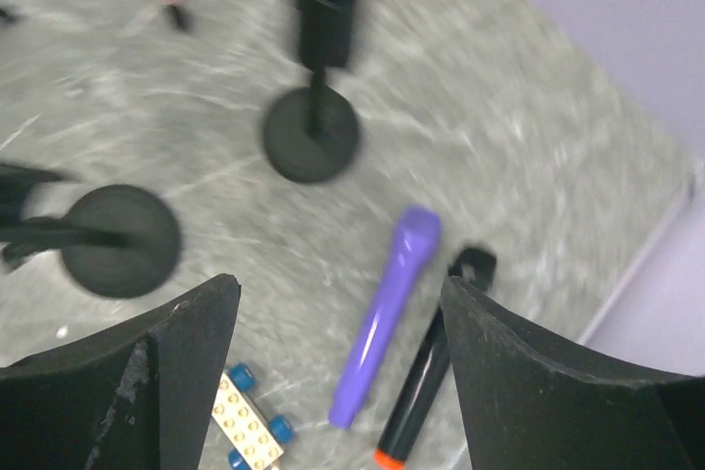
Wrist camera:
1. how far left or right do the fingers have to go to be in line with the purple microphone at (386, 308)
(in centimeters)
3.9 cm right
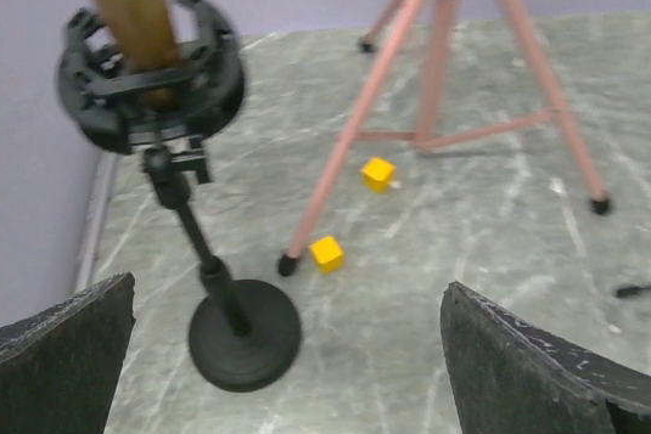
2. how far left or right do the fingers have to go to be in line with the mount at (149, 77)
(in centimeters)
7.6 cm left
